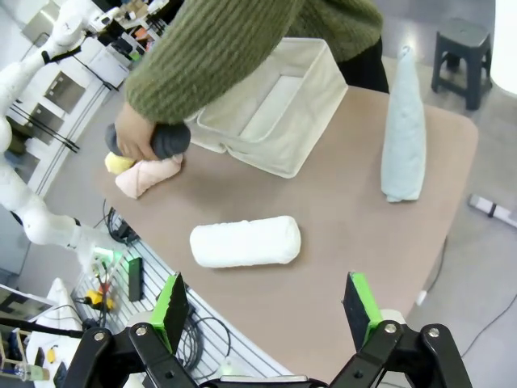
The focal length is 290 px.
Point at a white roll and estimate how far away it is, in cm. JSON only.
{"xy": [244, 241], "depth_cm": 52.4}
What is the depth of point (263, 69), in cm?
72.2
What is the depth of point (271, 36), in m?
0.33
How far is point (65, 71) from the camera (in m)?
3.20
